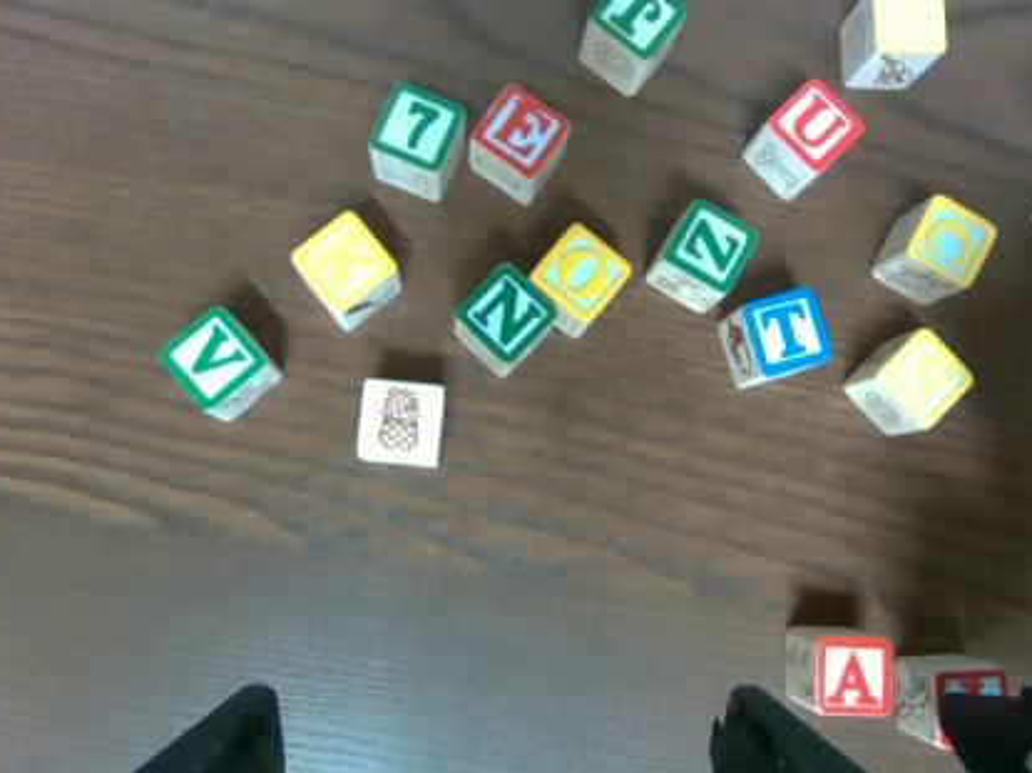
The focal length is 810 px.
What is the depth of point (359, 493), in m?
0.331
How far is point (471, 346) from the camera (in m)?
0.328
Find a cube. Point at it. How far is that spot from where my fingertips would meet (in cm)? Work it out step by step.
Where the fingertips would meet: pixel (483, 734), depth ≈ 9.5 cm
Cube: pixel (811, 132), depth ≈ 32.2 cm
Forward = object depth - fingertip depth = 32.2 - 9.5 = 22.7 cm
Right of the fingertips ≈ 12.9 cm
Down from the fingertips ≈ -16.0 cm
Distance = sqrt(forward^2 + right^2 + down^2) = sqrt(22.7^2 + 12.9^2 + (-16.0)^2) = 30.6 cm
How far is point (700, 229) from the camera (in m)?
0.317
